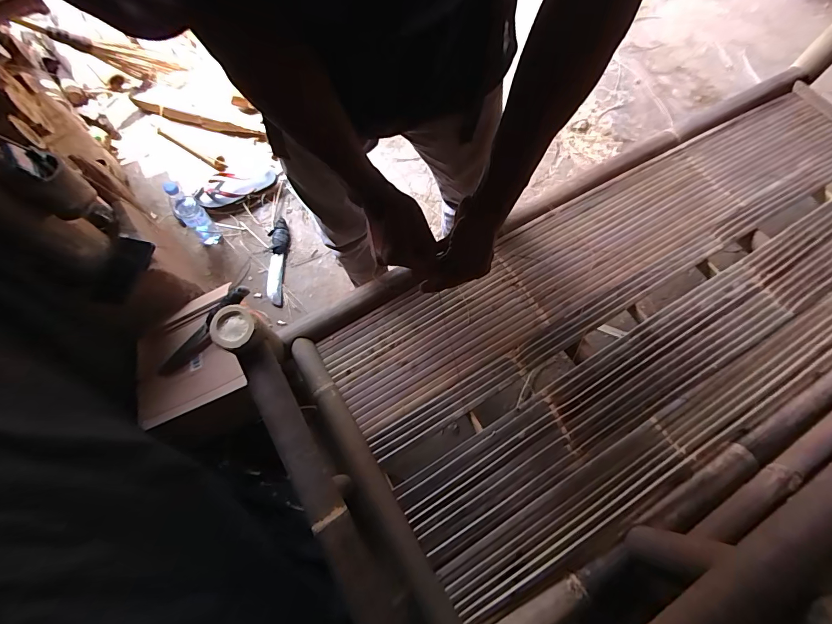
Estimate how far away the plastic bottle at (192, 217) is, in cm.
112.1
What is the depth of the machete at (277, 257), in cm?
119.7
